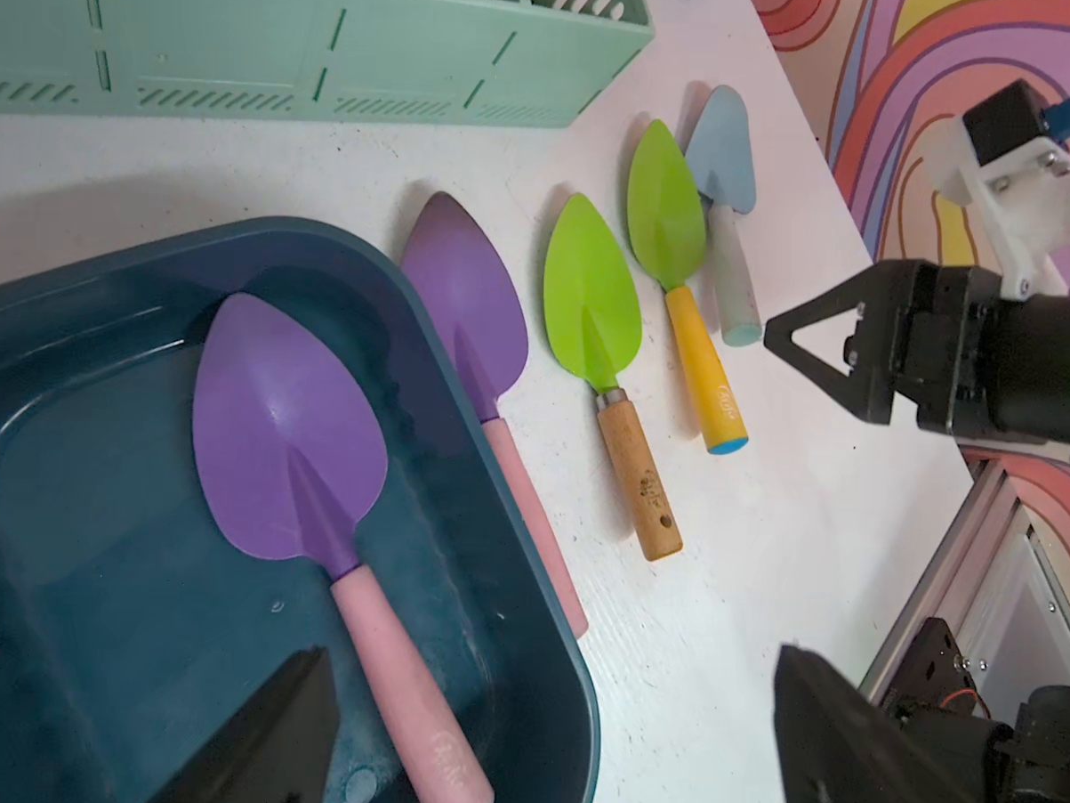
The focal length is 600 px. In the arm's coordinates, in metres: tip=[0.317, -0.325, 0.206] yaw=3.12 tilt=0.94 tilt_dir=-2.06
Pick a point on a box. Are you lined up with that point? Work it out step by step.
Box: pixel (18, 544)
Spot straight below the gripper: (311, 615)
Offset right in the image ≈ -0.100 m
Offset up in the image ≈ 0.025 m
Image right, in the arm's axes = (cos(yaw), sin(yaw)) = (cos(3.12), sin(3.12)) = (-1.000, 0.022)
Image up, in the arm's axes = (-sin(yaw), cos(yaw)) = (-0.022, -1.000)
Move = offset right × image right + offset up × image up = -0.100 × (-1.000, 0.022) + 0.025 × (-0.022, -1.000) = (0.099, -0.027) m
New position = tip + move = (0.317, -0.325) + (0.099, -0.027) = (0.416, -0.352) m
Distance to move = √(0.099² + (-0.027)²) = 0.103 m
Lined up (within 0.02 m)? 0.103 ≥ 0.02, so no
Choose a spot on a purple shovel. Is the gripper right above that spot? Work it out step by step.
Purple shovel: pixel (290, 433)
Spot straight below the gripper: (311, 615)
Offset right in the image ≈ -0.018 m
Offset up in the image ≈ 0.068 m
Image right, in the arm's axes = (cos(yaw), sin(yaw)) = (cos(3.12), sin(3.12)) = (-1.000, 0.022)
Image up, in the arm's axes = (-sin(yaw), cos(yaw)) = (-0.022, -1.000)
Move = offset right × image right + offset up × image up = -0.018 × (-1.000, 0.022) + 0.068 × (-0.022, -1.000) = (0.017, -0.068) m
New position = tip + move = (0.317, -0.325) + (0.017, -0.068) = (0.334, -0.393) m
Distance to move = √(0.017² + (-0.068)²) = 0.070 m
Lined up (within 0.02 m)? 0.070 ≥ 0.02, so no
